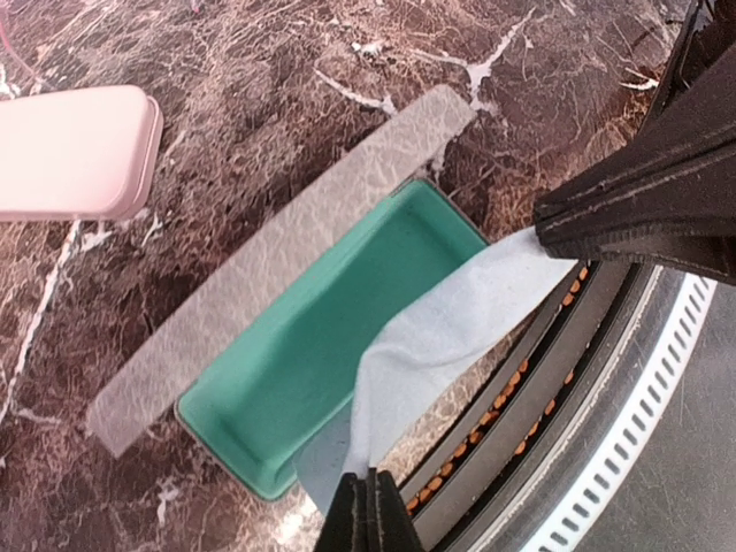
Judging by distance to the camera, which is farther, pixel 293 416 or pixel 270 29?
pixel 270 29

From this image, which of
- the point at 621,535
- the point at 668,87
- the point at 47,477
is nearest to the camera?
the point at 47,477

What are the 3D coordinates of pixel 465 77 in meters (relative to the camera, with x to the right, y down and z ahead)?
(0.065, -0.121, 0.213)

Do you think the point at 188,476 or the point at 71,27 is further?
the point at 71,27

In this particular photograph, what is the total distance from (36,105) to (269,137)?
0.14 meters

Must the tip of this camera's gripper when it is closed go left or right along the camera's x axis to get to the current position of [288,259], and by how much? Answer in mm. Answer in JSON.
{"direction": "left", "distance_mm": 21}

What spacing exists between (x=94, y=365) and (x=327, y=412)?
0.12 metres

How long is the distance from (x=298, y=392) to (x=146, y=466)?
91mm

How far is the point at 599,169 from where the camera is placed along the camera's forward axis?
0.08 m

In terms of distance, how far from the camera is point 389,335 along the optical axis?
0.376 feet

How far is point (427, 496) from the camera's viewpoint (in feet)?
0.60

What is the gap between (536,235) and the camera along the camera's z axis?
98mm

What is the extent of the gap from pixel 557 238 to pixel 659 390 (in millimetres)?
199

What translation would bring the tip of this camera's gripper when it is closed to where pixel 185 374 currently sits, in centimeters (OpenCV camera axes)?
(-4.8, -2.8, 0.4)

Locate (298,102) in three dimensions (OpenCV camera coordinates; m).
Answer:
(-0.032, -0.095, 0.199)

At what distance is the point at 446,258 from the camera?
19.4cm

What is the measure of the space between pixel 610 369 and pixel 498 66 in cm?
20.0

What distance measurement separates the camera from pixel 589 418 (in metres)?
0.19

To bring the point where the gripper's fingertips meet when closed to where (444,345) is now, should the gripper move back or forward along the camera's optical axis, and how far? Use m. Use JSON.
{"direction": "forward", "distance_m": 0.021}

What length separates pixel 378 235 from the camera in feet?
0.63

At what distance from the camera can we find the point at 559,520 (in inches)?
7.12

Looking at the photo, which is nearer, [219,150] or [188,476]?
[188,476]

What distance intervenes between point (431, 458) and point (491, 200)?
13.9 cm

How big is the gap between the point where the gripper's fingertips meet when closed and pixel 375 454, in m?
0.01

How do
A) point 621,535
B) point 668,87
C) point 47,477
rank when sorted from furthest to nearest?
point 668,87
point 621,535
point 47,477

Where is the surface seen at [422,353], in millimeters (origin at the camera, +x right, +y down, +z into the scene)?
(19, 22, 113)

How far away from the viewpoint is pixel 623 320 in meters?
0.20
